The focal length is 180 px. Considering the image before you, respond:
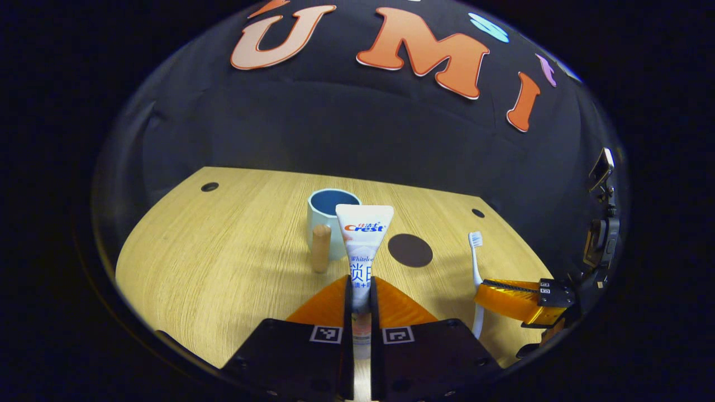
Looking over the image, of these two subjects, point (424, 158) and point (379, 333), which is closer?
point (379, 333)

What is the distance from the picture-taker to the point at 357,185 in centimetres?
55.4

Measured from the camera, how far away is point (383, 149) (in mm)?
506

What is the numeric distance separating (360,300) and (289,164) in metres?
0.51

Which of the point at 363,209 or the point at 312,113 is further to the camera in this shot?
the point at 312,113

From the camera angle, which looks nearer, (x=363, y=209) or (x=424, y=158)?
(x=363, y=209)

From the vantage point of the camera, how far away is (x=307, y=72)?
326mm

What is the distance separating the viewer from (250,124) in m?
0.41

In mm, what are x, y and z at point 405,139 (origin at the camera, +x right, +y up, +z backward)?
(143, 218, -484)

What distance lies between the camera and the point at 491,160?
54.6 centimetres

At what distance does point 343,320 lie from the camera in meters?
0.07

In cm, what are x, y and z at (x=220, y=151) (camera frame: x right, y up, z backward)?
(-46.4, 20.4, -44.8)

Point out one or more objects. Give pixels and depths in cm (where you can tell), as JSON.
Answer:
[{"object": "toothbrush", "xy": [475, 262]}, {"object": "wooden handle", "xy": [321, 248]}, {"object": "white toothpaste tube", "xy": [363, 240], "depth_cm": 12.7}, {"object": "pale blue cup", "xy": [330, 215]}, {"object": "coaster", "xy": [409, 249]}]

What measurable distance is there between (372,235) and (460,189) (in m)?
0.66

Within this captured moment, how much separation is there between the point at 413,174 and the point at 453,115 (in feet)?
0.87

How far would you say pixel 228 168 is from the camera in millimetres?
501

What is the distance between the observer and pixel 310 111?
16.23 inches

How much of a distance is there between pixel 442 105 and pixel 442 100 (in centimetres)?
1.6
